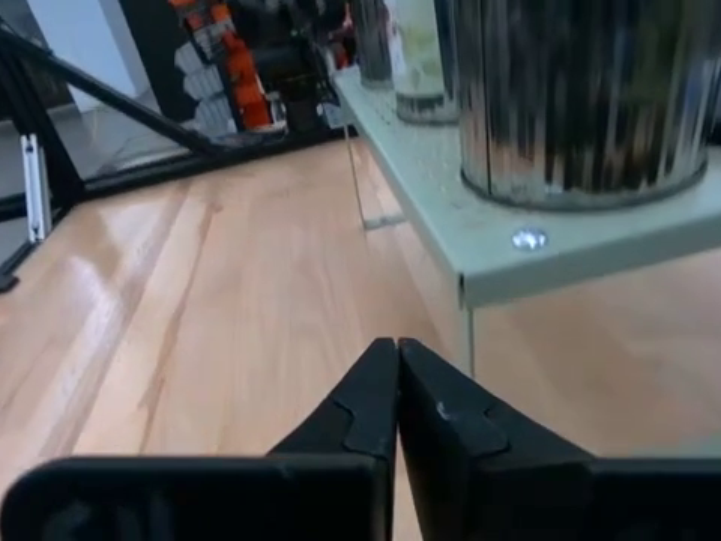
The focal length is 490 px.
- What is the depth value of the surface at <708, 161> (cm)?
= 15.6
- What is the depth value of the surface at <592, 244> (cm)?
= 13.2
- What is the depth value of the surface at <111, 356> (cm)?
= 36.6
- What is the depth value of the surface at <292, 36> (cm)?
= 63.7
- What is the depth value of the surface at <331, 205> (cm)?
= 52.5
